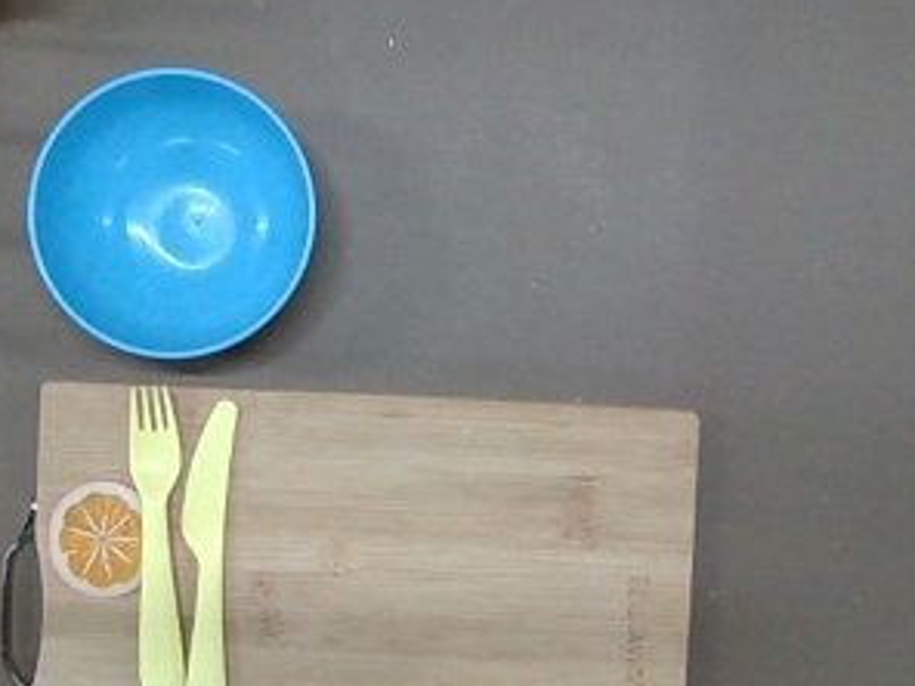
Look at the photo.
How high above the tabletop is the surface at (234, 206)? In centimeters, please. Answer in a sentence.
It's 1.5 cm up.
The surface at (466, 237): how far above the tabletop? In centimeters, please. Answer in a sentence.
It's 0.0 cm up.
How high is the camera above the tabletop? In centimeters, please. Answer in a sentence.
It's 60.3 cm up.
